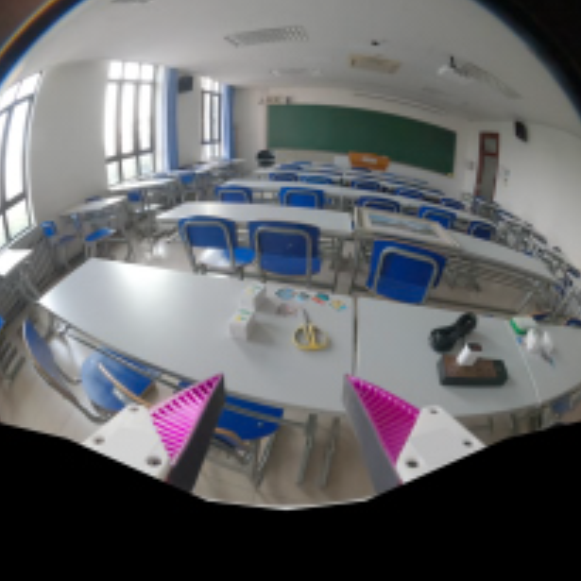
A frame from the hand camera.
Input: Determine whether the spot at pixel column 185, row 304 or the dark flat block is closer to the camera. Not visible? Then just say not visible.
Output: dark flat block
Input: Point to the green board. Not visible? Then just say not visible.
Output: column 361, row 134
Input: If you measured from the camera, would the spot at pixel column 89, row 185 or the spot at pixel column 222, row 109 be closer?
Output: spot at pixel column 89, row 185
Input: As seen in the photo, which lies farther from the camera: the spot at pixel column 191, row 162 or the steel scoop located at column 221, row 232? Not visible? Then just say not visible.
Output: not visible
